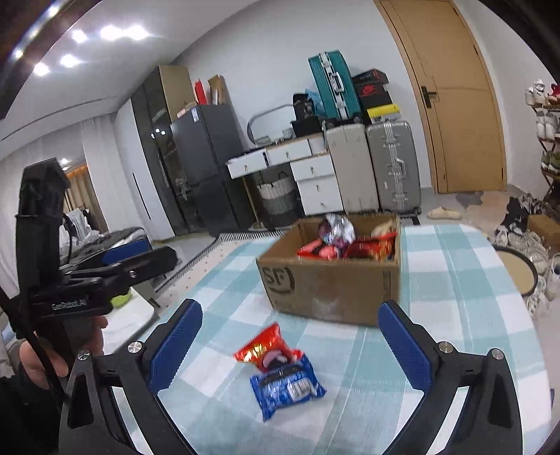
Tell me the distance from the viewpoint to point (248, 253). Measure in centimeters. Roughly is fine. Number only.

62

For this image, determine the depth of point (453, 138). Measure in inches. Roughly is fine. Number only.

57

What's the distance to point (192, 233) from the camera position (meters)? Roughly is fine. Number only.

2.79

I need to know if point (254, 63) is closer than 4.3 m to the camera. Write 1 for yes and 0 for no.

1

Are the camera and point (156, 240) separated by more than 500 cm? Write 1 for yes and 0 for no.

0

